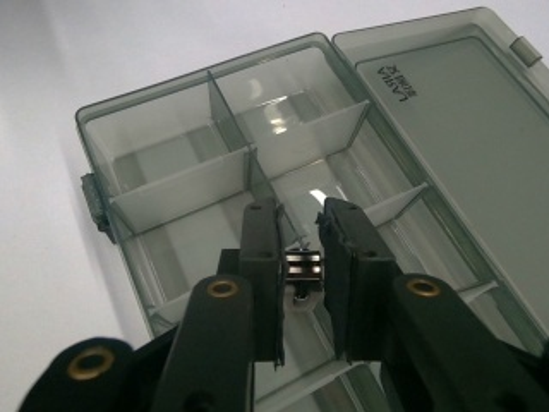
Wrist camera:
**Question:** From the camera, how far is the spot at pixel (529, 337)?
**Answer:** It's 14.4 cm away.

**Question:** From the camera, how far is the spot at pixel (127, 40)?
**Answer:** It's 23.6 cm away.

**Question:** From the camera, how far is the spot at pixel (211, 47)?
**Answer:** It's 23.9 cm away.

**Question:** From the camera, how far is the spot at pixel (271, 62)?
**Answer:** It's 19.1 cm away.

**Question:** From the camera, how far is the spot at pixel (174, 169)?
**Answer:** It's 20.2 cm away.

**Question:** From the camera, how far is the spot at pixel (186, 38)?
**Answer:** It's 24.0 cm away.

